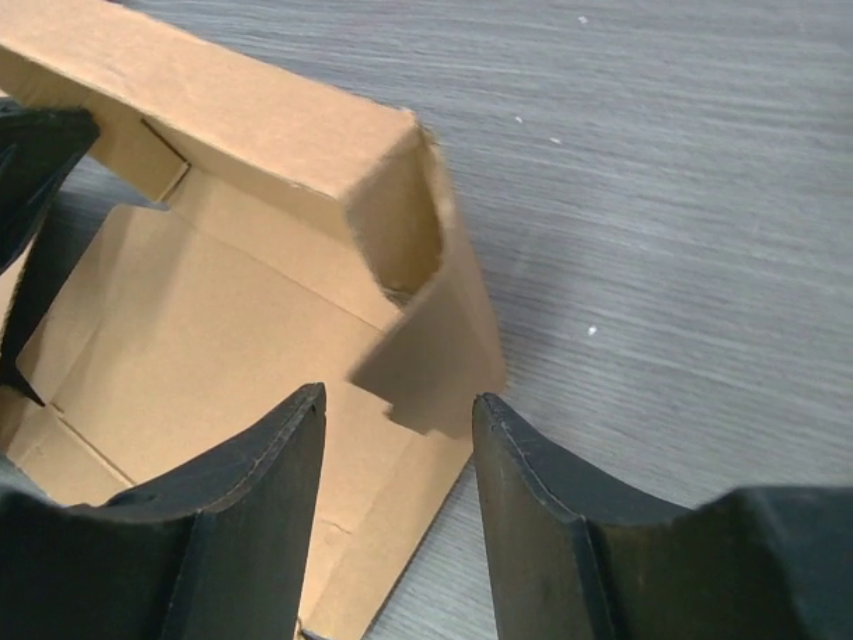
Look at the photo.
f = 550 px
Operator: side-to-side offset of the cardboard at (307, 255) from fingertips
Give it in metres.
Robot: 0.05m left.
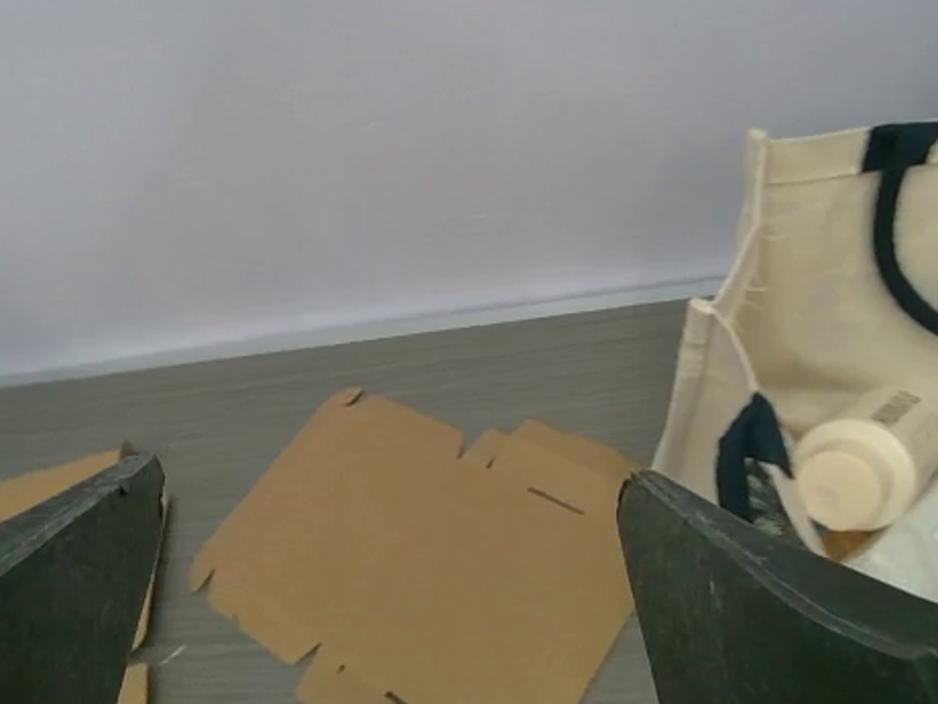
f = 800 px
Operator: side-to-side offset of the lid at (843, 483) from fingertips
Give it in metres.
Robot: 0.25m right.
